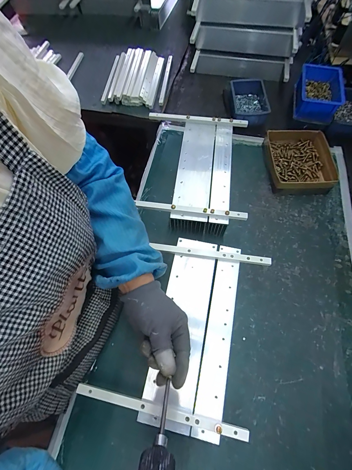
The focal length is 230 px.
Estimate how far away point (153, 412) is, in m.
0.32
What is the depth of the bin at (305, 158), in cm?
56.9
